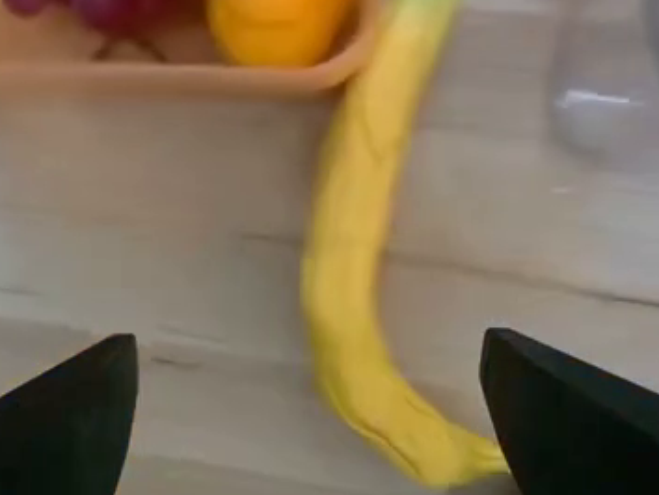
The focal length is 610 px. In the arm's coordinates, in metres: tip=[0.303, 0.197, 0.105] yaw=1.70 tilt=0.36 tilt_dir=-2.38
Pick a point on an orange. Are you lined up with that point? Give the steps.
Orange: pixel (274, 0)
Spot straight below the gripper: (361, 297)
Error right in the picture ~ -0.028 m
Error up in the picture ~ 0.095 m
Picture right, in the arm's axes = (cos(yaw), sin(yaw)) = (cos(1.70), sin(1.70)) = (-0.129, 0.992)
Picture up, in the arm's axes = (-sin(yaw), cos(yaw)) = (-0.992, -0.129)
Move = error right * picture right + error up * picture up = -0.028 * (-0.129, 0.992) + 0.095 * (-0.992, -0.129) = (-0.091, -0.040) m
Target = tip + move = (0.303, 0.197) + (-0.091, -0.040) = (0.212, 0.157) m
Length of the move = sqrt((-0.091)**2 + (-0.040)**2) = 0.099 m
Lined up (within 0.02 m)? 0.099 >= 0.02, so no
